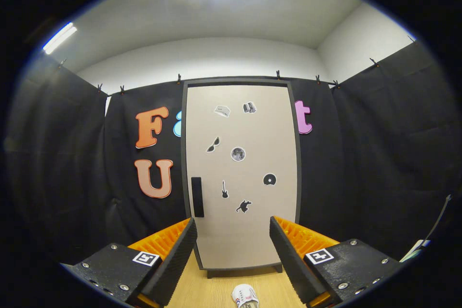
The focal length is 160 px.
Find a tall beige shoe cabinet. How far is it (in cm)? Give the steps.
Position in the image: (242, 176)
Edge pixels: (185, 178), (301, 170)
Apparent span = √((301 − 185)² + (178 − 170)²) = 116 px
Physical span ≈ 36.0 cm
Depth = focal length × physical span ÷ apparent span = 160 × 36.0 ÷ 116 = 49.7 cm
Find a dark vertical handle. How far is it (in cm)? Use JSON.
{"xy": [197, 196], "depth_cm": 43.5}
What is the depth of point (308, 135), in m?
1.03
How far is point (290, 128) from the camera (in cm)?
48.0
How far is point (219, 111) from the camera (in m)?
0.47
